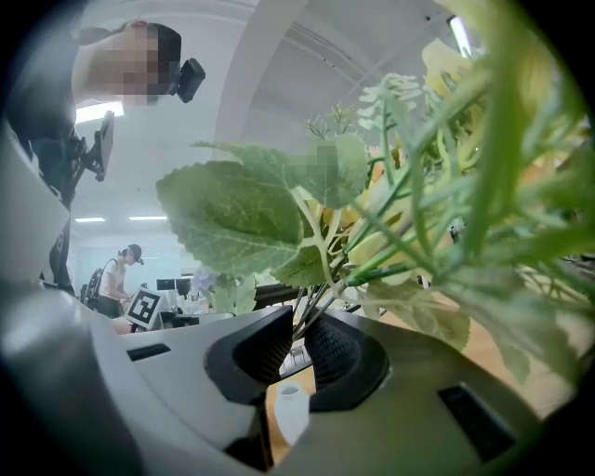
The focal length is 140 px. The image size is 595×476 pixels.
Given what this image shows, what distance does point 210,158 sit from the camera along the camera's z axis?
1193 mm

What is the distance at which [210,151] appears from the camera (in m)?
1.145
